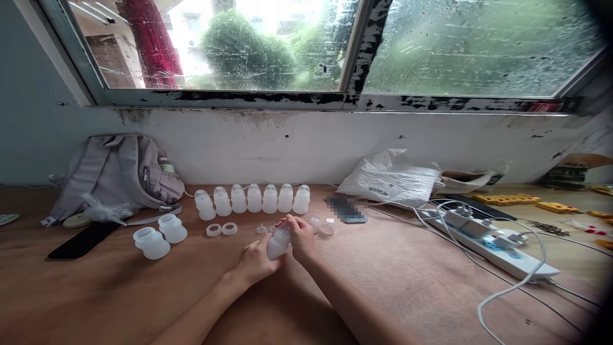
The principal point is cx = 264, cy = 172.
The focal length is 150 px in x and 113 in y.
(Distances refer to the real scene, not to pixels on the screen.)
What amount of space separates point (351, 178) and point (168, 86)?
2498 mm

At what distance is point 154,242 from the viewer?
0.35 meters

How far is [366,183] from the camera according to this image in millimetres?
594

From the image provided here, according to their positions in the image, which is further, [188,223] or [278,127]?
[278,127]

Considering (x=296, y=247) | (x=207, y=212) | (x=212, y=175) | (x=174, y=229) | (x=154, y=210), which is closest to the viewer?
(x=296, y=247)

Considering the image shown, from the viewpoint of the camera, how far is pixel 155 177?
0.54 m

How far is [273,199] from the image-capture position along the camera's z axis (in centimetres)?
49.5

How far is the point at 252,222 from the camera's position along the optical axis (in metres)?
0.48

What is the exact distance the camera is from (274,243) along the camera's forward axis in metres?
0.32

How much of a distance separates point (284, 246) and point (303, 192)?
21.8 cm

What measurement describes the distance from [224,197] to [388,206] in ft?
1.98

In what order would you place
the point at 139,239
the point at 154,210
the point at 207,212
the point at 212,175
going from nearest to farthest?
the point at 139,239 < the point at 207,212 < the point at 154,210 < the point at 212,175

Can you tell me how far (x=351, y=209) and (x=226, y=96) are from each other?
2.263ft

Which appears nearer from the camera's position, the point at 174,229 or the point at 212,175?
the point at 174,229

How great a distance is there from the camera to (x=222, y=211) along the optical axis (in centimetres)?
50.0

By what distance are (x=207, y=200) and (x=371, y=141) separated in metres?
0.69

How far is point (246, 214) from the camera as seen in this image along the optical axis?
52.6 cm

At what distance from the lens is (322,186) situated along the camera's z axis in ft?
2.31

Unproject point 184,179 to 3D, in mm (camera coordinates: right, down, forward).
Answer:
(-386, 42, 733)

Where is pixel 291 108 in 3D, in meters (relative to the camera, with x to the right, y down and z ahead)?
(0.102, -0.323, 0.576)

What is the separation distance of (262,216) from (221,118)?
48.0 cm

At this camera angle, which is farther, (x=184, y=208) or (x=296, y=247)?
(x=184, y=208)

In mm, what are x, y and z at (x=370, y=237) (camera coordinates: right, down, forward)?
(301, 242, 434)
